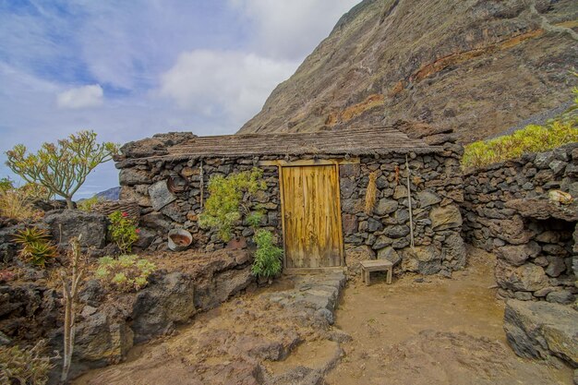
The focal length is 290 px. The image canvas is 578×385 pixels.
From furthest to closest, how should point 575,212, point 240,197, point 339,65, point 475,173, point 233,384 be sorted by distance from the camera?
point 339,65
point 475,173
point 240,197
point 575,212
point 233,384

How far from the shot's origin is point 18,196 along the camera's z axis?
6.55 m

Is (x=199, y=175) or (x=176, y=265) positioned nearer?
(x=176, y=265)

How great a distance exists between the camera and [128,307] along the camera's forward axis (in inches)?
161

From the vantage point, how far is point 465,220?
350 inches

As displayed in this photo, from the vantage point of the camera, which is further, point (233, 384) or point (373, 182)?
point (373, 182)

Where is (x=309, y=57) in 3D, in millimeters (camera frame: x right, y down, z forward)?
(3819, -24784, 53219)

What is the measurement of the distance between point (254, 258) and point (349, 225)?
8.38 feet

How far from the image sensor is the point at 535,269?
16.0 feet

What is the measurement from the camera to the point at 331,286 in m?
6.16

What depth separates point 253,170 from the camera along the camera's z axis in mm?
7113

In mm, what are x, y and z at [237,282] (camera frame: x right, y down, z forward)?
(-1046, 1827, 5906)

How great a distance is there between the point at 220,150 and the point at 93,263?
3.72 meters

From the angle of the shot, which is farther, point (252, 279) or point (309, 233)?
point (309, 233)

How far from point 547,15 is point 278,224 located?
2242 cm

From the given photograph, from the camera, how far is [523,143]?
7.51 m

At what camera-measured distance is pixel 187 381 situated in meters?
3.14

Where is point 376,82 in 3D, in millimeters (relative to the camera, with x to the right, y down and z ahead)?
(7724, -9727, 25625)

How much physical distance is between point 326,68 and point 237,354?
40101 millimetres

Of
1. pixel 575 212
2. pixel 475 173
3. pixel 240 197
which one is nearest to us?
pixel 575 212

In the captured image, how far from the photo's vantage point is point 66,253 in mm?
5434

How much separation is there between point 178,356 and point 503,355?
14.1ft

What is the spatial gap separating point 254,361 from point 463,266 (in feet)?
20.6
